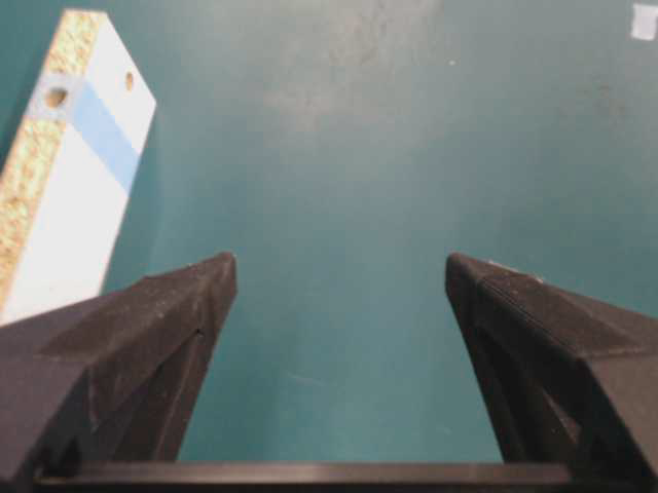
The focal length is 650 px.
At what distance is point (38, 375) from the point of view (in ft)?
0.250

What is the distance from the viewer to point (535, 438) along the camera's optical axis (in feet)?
0.371

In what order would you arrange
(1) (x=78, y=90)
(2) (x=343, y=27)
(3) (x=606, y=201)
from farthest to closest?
(2) (x=343, y=27) → (3) (x=606, y=201) → (1) (x=78, y=90)

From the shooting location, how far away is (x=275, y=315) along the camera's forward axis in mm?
234

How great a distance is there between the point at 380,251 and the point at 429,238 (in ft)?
0.060

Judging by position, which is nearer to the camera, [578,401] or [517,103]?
[578,401]

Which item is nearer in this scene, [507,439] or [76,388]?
[76,388]

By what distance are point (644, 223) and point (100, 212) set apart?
19.6cm

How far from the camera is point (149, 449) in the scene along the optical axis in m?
0.113

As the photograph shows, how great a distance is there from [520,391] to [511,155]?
148 mm

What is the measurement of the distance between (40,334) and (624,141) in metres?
0.228

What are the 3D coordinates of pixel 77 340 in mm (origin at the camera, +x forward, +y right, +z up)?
(87, -32, -13)

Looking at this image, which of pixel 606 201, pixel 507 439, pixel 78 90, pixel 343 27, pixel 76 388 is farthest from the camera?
pixel 343 27

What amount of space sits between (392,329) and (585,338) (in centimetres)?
14.3

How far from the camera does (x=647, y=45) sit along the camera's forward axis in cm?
26.1

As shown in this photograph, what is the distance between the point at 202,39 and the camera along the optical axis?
277 mm

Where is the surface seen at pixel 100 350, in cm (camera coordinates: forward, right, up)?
(8.3, -2.8, -1.4)

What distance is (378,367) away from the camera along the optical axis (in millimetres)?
225

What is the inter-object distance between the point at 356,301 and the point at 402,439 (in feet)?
0.162

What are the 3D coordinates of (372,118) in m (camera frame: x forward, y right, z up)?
(0.259, 0.022, 0.049)

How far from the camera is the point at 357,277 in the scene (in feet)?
0.777

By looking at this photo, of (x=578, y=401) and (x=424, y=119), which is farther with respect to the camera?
(x=424, y=119)

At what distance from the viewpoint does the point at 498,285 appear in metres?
0.118
